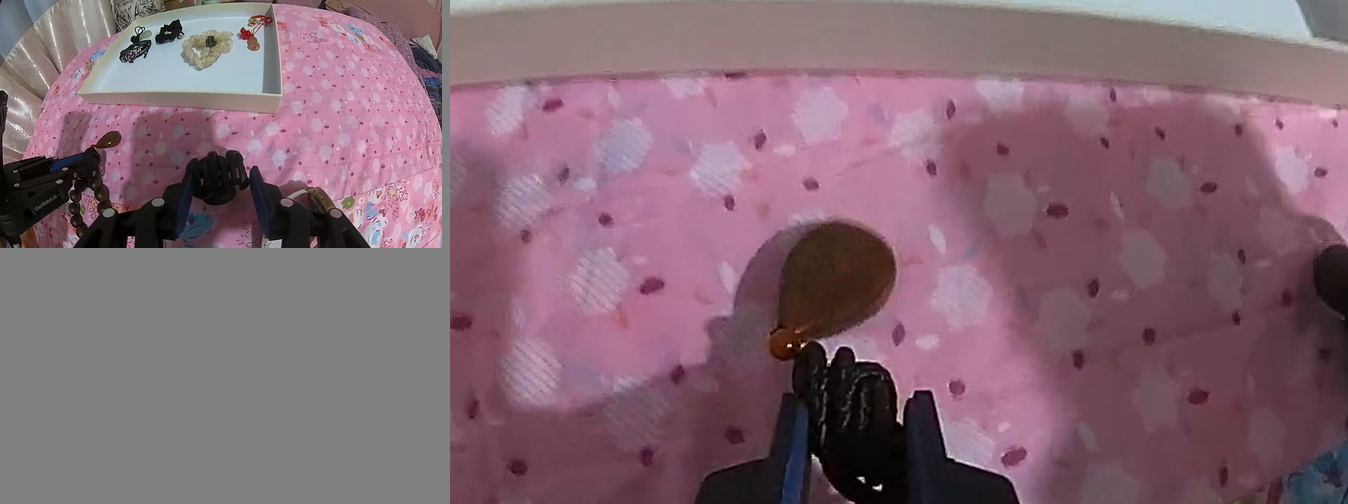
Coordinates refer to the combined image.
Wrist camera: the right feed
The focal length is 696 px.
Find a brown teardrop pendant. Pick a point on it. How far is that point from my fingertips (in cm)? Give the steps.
Where the fingertips would meet: at (852, 427), depth ≈ 13.1 cm
Brown teardrop pendant: at (839, 283), depth ≈ 15.5 cm
Ahead = object depth - fingertip depth = 15.5 - 13.1 = 2.4 cm
Right of the fingertips ≈ -0.3 cm
Down from the fingertips ≈ -2.7 cm
Total distance = √(ahead² + right² + down²) = √(2.4² + (-0.3)² + (-2.7)²) = 3.6 cm
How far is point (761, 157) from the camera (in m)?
0.17
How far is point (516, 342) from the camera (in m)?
0.15
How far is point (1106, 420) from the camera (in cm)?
15.5
